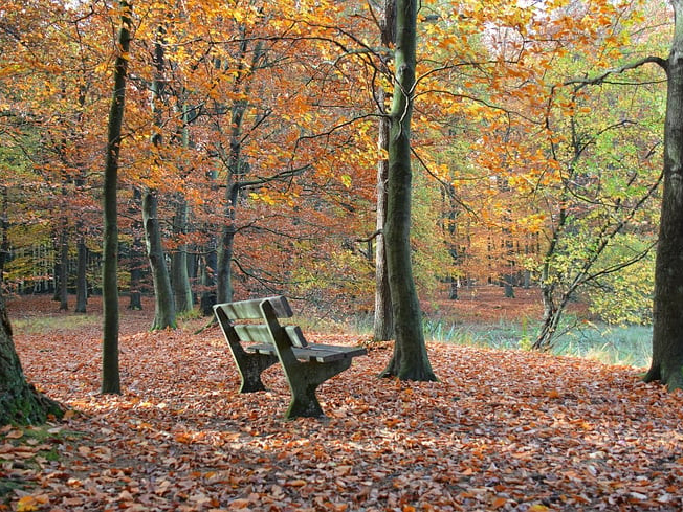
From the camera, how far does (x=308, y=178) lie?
13.8 meters

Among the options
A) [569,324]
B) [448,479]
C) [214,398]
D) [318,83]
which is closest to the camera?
[448,479]

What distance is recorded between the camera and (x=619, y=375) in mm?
6982

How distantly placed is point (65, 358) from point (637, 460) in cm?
869

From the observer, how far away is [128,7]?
17.5ft

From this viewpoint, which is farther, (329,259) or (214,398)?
(329,259)

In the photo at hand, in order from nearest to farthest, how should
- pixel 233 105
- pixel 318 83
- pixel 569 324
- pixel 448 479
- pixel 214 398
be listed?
pixel 448 479, pixel 214 398, pixel 318 83, pixel 233 105, pixel 569 324

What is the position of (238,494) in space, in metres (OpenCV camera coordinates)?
(-0.61, 1.40, 3.11)

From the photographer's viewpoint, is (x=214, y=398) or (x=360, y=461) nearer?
(x=360, y=461)

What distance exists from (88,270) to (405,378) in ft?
82.4

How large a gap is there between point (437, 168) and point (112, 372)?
5.83m

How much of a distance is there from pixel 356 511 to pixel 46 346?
1029cm

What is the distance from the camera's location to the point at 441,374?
7.01 m

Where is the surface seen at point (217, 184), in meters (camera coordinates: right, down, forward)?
(-3.24, -1.86, 13.85)

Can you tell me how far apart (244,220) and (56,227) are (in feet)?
28.7

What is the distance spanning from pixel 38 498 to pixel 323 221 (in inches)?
509

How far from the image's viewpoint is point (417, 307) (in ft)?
20.9

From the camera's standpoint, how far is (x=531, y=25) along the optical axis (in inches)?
273

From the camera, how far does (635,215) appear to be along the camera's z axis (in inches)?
401

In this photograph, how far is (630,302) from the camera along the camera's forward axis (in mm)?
12220

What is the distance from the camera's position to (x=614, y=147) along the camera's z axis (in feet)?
41.6

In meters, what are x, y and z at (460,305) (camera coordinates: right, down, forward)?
(5.25, 2.17, 23.70)
